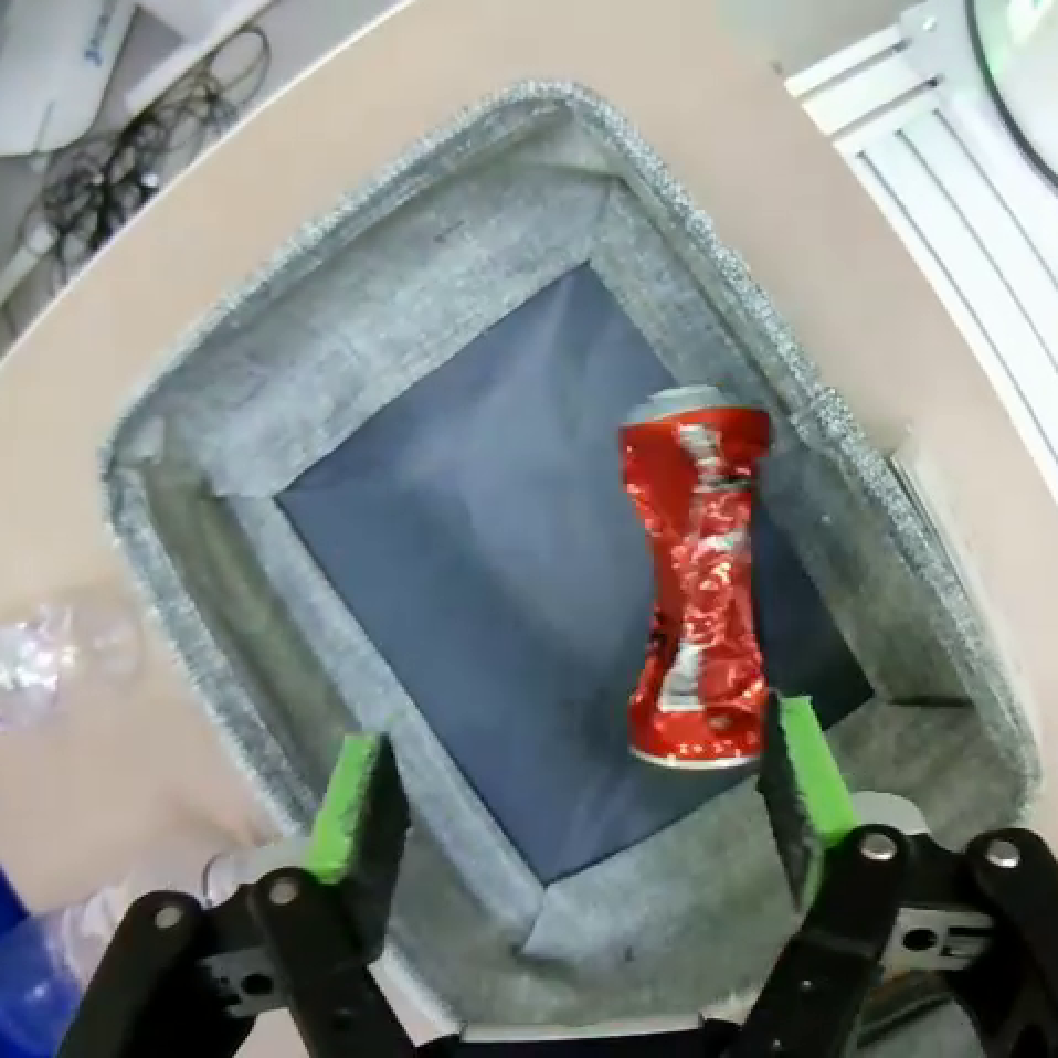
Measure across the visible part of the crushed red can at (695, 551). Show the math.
Actual size: about 12.4 cm
Endpoints: (695, 387), (695, 767)
Size in the image = 767 - 387 = 380 px
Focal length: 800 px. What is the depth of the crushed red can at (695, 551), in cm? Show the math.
Depth = focal length * actual size / size in the image = 800 * 12.4 / 380 = 26.1 cm
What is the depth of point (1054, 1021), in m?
0.07
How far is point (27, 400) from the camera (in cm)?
36.1
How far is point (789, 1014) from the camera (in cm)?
7.0
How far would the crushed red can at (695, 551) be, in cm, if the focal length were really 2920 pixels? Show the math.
Depth = focal length * actual size / size in the image = 2920 * 12.4 / 380 = 95.3 cm
